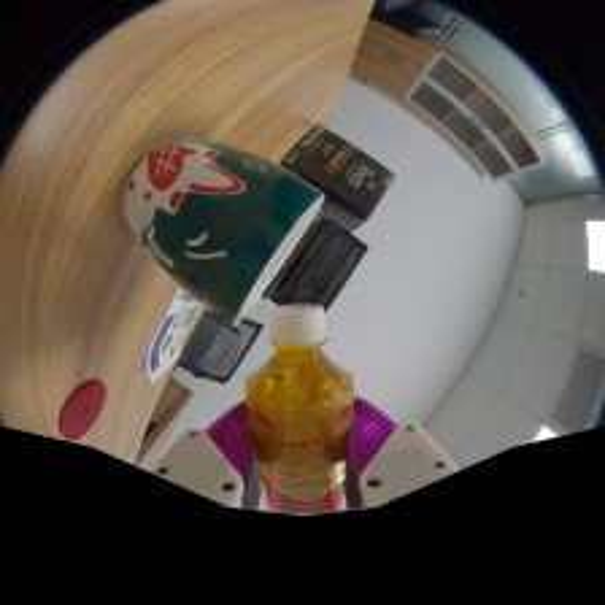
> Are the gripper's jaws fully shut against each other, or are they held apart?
The gripper is partly open, with its purple fingers held apart around a bottle.
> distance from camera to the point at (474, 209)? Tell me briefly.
The z-distance from the camera to the point at (474, 209) is 58.6 inches.
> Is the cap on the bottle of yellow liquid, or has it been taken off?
The white cap is on the bottle.
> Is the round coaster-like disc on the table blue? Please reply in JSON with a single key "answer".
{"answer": "no"}
